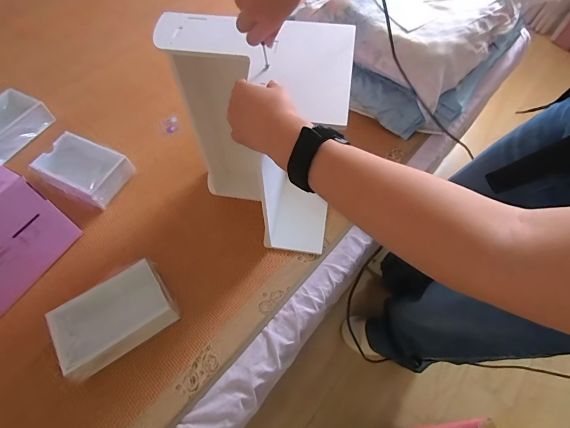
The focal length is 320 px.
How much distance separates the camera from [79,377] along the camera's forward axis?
1.761 ft

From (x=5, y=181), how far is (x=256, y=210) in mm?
449

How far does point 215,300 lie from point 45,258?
1.150 feet

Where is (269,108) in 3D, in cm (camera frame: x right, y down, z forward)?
(-1.6, -10.6, 32.5)

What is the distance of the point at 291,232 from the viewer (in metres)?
0.691

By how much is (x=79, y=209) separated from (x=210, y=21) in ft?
1.775

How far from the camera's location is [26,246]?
1.955 ft

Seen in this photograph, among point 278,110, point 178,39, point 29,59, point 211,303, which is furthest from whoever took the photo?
point 29,59

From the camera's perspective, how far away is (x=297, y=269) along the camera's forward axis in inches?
26.00

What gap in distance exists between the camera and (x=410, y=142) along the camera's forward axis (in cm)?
81.5

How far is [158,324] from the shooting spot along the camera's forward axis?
58.1 cm

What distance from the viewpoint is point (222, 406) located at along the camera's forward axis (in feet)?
1.728

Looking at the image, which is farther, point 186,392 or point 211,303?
point 211,303

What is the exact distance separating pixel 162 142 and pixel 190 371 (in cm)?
56.6

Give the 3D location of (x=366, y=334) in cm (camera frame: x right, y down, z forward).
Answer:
(25.4, 37.2, 100.0)

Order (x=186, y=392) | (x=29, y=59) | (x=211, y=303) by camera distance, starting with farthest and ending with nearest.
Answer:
(x=29, y=59) → (x=211, y=303) → (x=186, y=392)

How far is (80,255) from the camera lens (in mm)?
677

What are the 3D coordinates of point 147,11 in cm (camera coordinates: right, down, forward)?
(-51.7, -75.8, 120.9)

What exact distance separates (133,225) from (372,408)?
838 mm

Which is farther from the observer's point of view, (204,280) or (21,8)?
(21,8)

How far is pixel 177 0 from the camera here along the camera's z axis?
1.235 m

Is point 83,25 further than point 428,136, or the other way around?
point 83,25

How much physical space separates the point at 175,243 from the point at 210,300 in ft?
0.495
